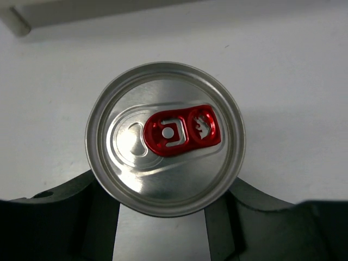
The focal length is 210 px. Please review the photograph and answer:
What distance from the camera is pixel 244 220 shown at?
0.06 metres

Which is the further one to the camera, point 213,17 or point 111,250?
point 213,17

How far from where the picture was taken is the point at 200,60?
27.8 centimetres

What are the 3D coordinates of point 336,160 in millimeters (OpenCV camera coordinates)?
(184, 32, 237)

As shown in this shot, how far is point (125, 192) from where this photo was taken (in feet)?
0.25

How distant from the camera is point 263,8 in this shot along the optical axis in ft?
1.01

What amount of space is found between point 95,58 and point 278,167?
26.1 cm

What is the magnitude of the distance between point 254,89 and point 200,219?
0.17 metres

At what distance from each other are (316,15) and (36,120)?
1.327 feet

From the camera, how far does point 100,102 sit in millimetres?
75

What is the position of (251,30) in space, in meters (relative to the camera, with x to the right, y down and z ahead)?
(0.109, -0.141, 0.295)

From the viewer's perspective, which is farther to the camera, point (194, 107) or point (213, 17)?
point (213, 17)

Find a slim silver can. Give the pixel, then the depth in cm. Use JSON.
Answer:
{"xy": [163, 136], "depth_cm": 7.2}

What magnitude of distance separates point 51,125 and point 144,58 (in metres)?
0.14

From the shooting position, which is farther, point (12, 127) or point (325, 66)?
point (325, 66)

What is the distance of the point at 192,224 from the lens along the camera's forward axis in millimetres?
215

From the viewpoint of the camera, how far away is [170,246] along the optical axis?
208 millimetres

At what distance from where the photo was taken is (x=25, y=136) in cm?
24.5
